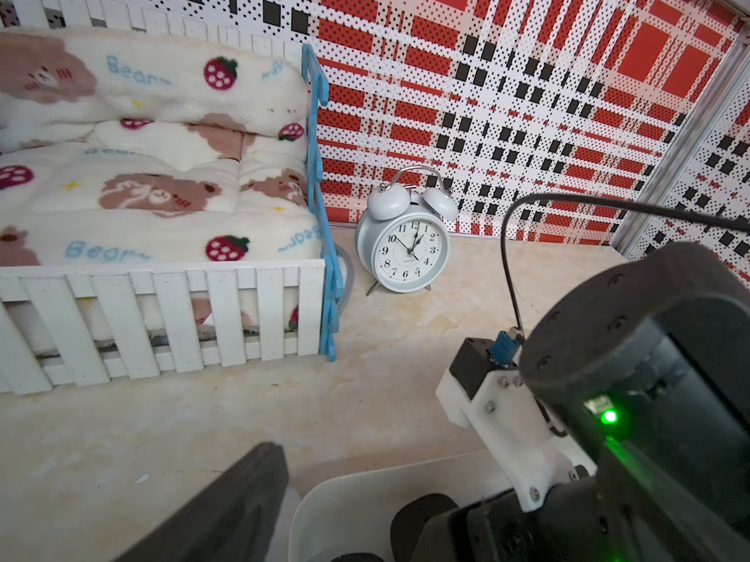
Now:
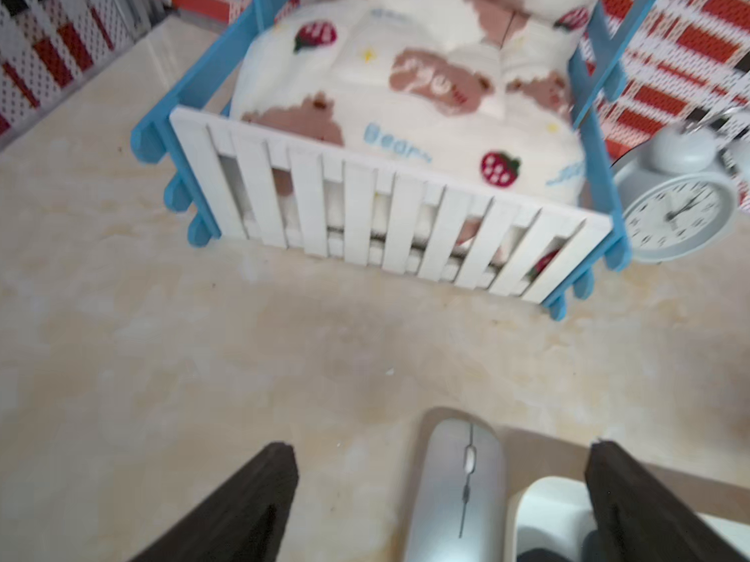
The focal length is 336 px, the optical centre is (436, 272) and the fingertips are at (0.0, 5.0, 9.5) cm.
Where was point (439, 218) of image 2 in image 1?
[163, 304]
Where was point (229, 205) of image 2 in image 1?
out of view
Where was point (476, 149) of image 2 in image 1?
[200, 238]
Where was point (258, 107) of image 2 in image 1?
out of view
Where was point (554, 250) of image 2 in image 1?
[297, 300]
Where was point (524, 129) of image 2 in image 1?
[252, 214]
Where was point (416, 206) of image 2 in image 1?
[131, 299]
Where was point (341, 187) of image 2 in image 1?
[30, 305]
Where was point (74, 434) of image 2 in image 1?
out of view
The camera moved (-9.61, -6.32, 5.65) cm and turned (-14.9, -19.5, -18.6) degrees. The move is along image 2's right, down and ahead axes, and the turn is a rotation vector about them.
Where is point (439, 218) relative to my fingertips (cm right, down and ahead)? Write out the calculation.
Same point in image 1: (163, 304)
Lens distortion: small
Without the rotation = (163, 304) rotated by (14.9, 19.5, 18.6) degrees = (325, 159)
Parallax in x = 325 − 439 = -114 px
Pixels from centre = 325 − 436 = -111 px
Depth = (focal length × move right − pixels from centre × move ahead) / parallax = (336 × (-9.61) − (-111) × 5.65) / (-114) = (-3228.96 − (-627.15)) / (-114) = -2601.81 / (-114) = 22.8 cm
Right of the camera ≈ 0.2 cm
Down from the camera ≈ -3.4 cm
From the fingertips = (right, down, depth) − fingertips = (0.2, -3.4, 22.8) − (0.0, 5.0, 9.5) = (0.2, -8.4, 13.3) cm
Would closing now pinch that exact spot? no
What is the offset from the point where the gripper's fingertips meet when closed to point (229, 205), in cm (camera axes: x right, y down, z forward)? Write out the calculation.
Same point in image 1: out of view, so can't triangulate
Depth ≈ 23.7 cm
Right of the camera ≈ -14.6 cm
Down from the camera ≈ -4.4 cm
From the fingertips = (right, down, depth) − fingertips = (-14.6, -4.4, 23.7) − (0.0, 5.0, 9.5) = (-14.6, -9.4, 14.2) cm
Would closing now pinch that exact spot? no
